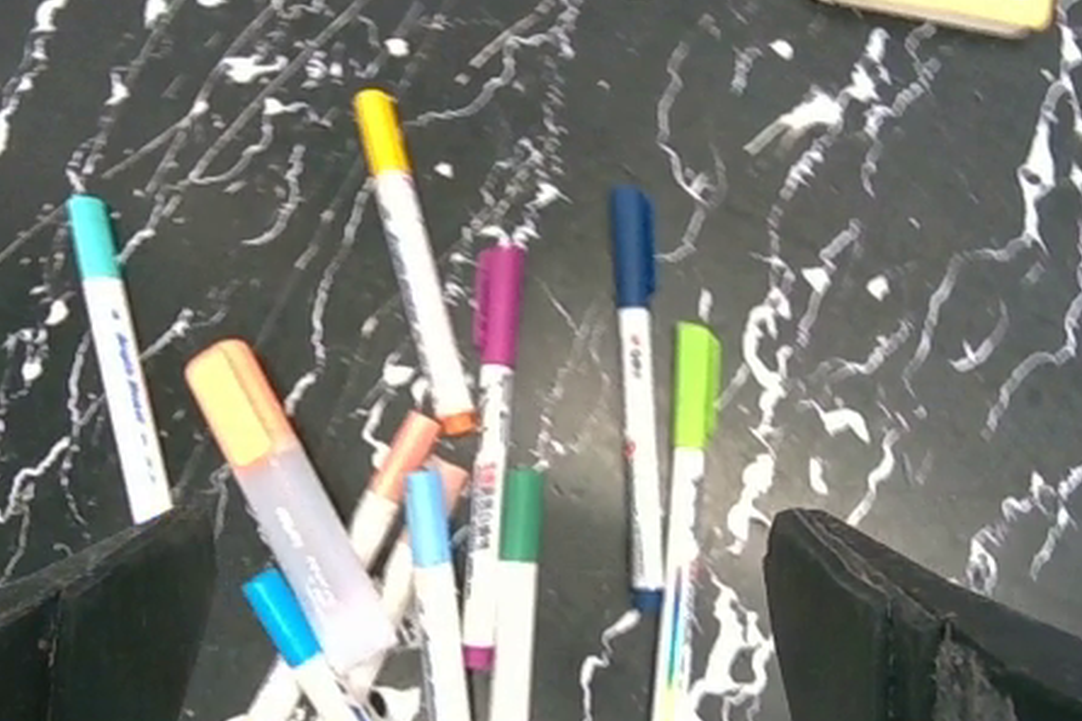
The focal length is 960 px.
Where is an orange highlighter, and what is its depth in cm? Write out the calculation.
Position in the image: (287, 498)
Edges: (209, 350), (368, 658)
Size in the image = sqrt((368 - 209)^2 + (658 - 350)^2) = 347 px
Real size: about 11.3 cm
Distance from the camera = focal length * real size / size in the image = 960 * 11.3 / 347 = 31.3 cm
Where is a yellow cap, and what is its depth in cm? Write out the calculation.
Position in the image: (374, 105)
Edges: (370, 91), (390, 171)
Size in the image = sqrt((390 - 370)^2 + (171 - 91)^2) = 82 px
Real size: about 2.9 cm
Distance from the camera = focal length * real size / size in the image = 960 * 2.9 / 82 = 34.0 cm
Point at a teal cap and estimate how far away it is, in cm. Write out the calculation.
Position in the image: (88, 212)
Edges: (85, 196), (101, 277)
Size in the image = sqrt((101 - 85)^2 + (277 - 196)^2) = 83 px
Real size: about 3.0 cm
Distance from the camera = focal length * real size / size in the image = 960 * 3.0 / 83 = 34.7 cm
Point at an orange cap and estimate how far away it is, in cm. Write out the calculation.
Position in the image: (243, 413)
Edges: (207, 418), (270, 386)
Size in the image = sqrt((270 - 207)^2 + (418 - 386)^2) = 71 px
Real size: about 2.2 cm
Distance from the camera = focal length * real size / size in the image = 960 * 2.2 / 71 = 29.7 cm
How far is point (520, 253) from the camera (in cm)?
32.2
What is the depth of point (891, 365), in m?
0.32
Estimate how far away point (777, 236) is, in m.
0.33
